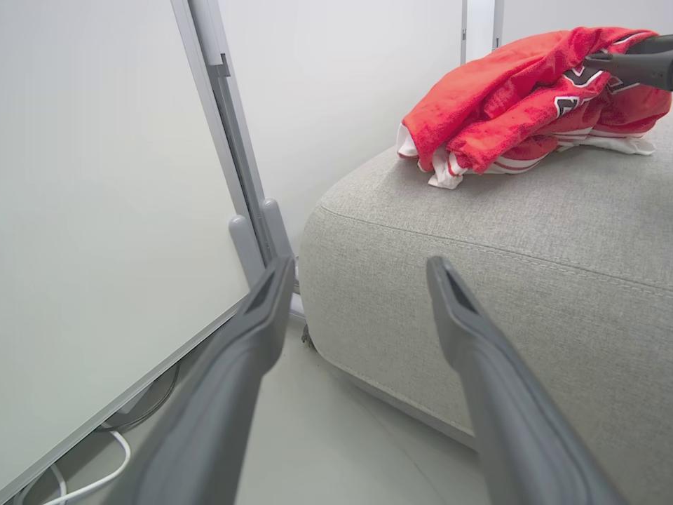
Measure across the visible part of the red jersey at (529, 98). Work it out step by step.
Real span ≈ 12.2 cm
Opposite edges: (520, 38), (540, 160)
Apparent span = √((540 − 520)² + (160 − 38)²) = 124 px
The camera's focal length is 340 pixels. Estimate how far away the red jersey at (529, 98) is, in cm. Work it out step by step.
Distance = focal length × real span ÷ apparent span = 340 × 12.2 ÷ 124 = 33.5 cm
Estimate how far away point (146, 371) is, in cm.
55.1
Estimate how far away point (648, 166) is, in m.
0.32
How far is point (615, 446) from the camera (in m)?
0.27
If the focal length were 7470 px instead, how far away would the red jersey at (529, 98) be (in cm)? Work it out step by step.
Distance = focal length × real span ÷ apparent span = 7470 × 12.2 ÷ 124 = 735.0 cm
